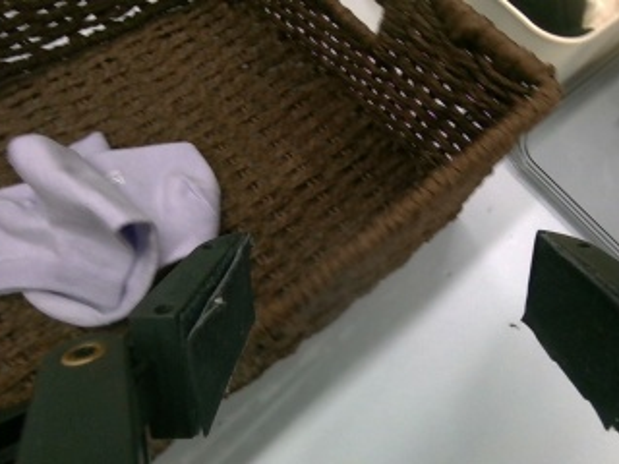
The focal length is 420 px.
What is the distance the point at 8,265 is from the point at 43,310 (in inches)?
1.18

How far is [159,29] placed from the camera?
30.9 cm

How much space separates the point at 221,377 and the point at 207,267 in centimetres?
2.2

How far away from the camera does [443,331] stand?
0.772 ft

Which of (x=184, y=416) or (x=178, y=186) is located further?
(x=178, y=186)

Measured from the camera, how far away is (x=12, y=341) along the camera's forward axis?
0.759ft

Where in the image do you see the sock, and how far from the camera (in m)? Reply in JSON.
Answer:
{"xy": [86, 219], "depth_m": 0.212}

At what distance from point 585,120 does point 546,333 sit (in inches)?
10.73

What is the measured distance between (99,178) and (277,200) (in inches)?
3.74

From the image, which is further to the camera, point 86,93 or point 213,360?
point 86,93

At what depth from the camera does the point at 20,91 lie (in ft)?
0.95

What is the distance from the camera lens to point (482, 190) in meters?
0.27

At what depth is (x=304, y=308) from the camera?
0.444 feet

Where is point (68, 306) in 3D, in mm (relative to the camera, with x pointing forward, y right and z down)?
(227, -122, 38)

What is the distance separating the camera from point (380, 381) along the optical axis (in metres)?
0.23

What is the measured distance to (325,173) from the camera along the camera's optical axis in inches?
10.51

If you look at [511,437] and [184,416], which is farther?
[511,437]

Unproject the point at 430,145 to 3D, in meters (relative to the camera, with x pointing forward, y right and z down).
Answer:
(0.239, 0.071, -0.050)
